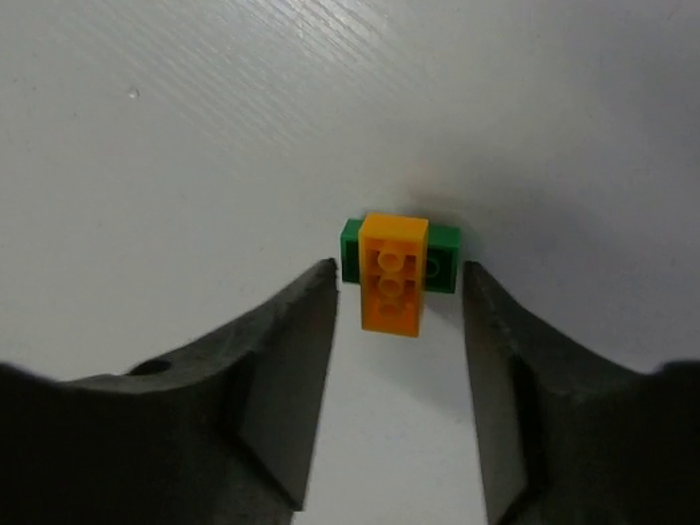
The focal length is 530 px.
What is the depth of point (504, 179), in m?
0.14
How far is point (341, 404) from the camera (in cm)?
19.5
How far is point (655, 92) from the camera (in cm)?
11.6
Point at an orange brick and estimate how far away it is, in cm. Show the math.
Location: (393, 242)
Endpoints: (360, 272), (422, 277)
Size in pixels = sqrt((422 - 360)^2 + (277 - 272)^2) = 62 px
Real size: about 1.7 cm
Depth = focal length * real size / size in pixels = 530 * 1.7 / 62 = 14.5 cm
